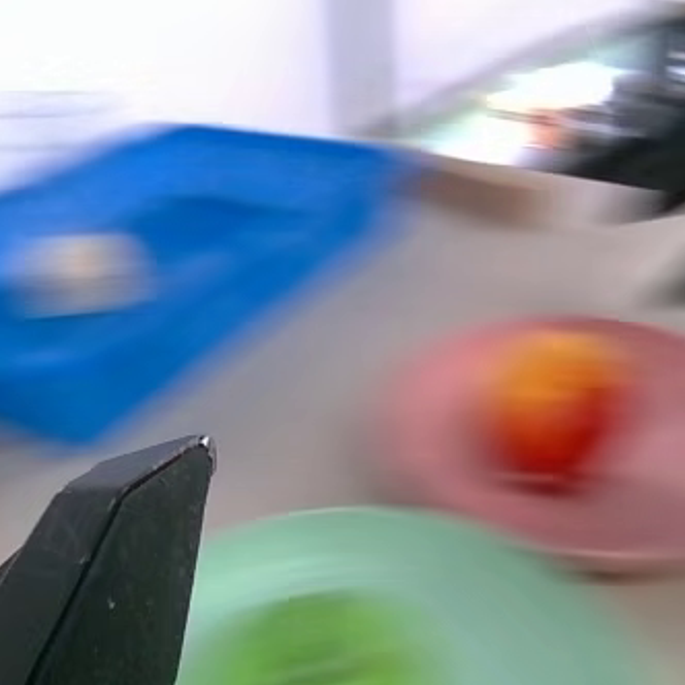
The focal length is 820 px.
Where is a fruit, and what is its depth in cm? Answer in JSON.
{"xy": [556, 395], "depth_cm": 33.4}
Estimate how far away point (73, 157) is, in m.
0.596
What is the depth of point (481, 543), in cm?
30.7
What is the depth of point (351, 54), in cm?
88.2
